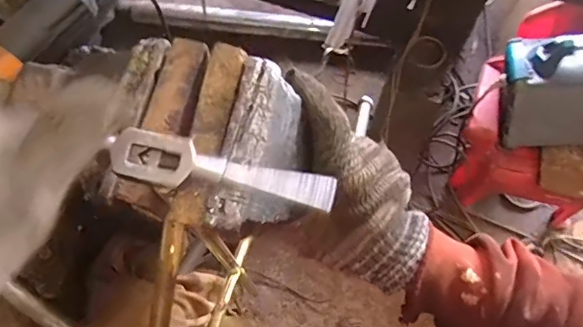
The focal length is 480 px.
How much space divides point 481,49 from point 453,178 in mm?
422

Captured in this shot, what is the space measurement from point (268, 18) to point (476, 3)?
56.9 centimetres

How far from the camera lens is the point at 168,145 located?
26.9 centimetres

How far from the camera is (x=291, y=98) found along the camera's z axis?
0.336 metres

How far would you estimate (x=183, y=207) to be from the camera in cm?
30.9

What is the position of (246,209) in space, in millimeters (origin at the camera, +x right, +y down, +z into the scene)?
(-29, 30, 310)

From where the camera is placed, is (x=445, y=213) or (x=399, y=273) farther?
(x=445, y=213)

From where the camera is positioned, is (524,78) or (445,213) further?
(445,213)

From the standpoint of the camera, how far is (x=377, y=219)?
0.348 metres

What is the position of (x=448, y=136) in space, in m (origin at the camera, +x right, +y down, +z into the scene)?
(0.393, -0.068, 1.205)

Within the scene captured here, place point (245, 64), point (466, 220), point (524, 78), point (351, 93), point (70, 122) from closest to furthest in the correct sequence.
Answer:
point (70, 122) → point (245, 64) → point (524, 78) → point (466, 220) → point (351, 93)

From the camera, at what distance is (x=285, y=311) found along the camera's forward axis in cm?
125.0

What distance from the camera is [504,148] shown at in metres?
1.162

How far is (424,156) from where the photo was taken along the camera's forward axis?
1.300 m

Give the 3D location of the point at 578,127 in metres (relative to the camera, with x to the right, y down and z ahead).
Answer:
(0.626, -0.079, 1.050)

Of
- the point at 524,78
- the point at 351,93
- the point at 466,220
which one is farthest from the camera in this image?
the point at 351,93

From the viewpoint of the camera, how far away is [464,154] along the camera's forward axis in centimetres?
119.3

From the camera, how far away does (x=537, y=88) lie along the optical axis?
102.1 cm

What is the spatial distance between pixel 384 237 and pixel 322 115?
0.101 m

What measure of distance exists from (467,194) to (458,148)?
19.5 centimetres

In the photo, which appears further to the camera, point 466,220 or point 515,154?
point 466,220

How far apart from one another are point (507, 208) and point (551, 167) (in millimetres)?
212

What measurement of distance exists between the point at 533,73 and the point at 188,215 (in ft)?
3.034
